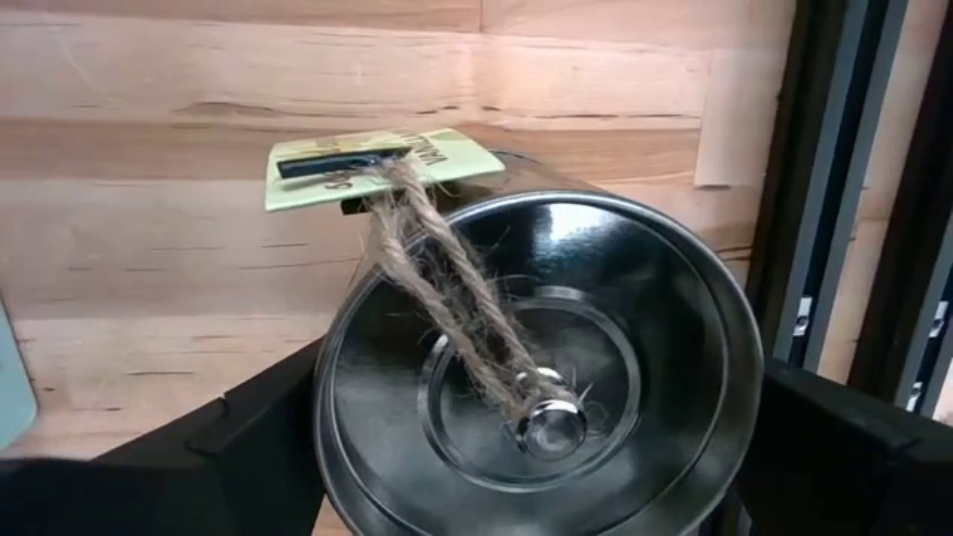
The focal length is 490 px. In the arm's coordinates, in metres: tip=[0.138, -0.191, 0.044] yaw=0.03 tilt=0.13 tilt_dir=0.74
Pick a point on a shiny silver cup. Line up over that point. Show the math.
Shiny silver cup: at (670, 380)
Going straight down, the gripper lands at: (521, 350)
Gap right in the image: about 0.022 m
Gap up in the image: about 0.004 m
Image right, in the arm's axes = (cos(yaw), sin(yaw)) = (cos(0.03), sin(0.03)) = (1.000, 0.030)
Image up, in the arm's axes = (-sin(yaw), cos(yaw)) = (-0.030, 1.000)
Move = gap right * image right + gap up * image up = 0.022 * (1.000, 0.030) + 0.004 * (-0.030, 1.000) = (0.022, 0.005) m
Goal = tip + move = (0.138, -0.191) + (0.022, 0.005) = (0.160, -0.186) m
Distance to move = sqrt(0.022^2 + 0.005^2) = 0.023 m
Lined up already (within 0.02 m)? 0.023 >= 0.02, so no
